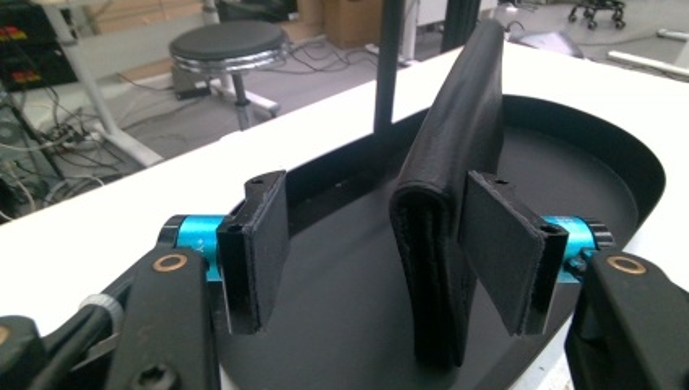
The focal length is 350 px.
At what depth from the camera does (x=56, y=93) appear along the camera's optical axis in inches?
74.10

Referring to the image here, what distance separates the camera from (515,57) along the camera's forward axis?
461 millimetres

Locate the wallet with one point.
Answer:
(450, 202)

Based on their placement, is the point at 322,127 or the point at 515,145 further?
the point at 322,127

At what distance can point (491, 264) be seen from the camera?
0.09m

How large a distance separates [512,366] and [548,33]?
6.456ft

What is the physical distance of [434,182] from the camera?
0.09 m

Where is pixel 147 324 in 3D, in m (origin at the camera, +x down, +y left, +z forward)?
(0.020, 0.030, 0.054)

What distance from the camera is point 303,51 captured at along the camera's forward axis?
239.1 centimetres

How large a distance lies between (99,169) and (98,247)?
1393mm

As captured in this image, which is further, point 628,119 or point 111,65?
point 111,65

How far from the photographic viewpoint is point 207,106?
1.77 metres

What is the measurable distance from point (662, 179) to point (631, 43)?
2892 millimetres

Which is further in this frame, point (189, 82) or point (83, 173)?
point (189, 82)

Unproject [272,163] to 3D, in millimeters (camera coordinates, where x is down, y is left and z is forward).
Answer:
(-28, 64, 311)

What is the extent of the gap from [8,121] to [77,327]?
1516 millimetres

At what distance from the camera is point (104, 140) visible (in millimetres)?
1517

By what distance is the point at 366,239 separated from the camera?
0.21m
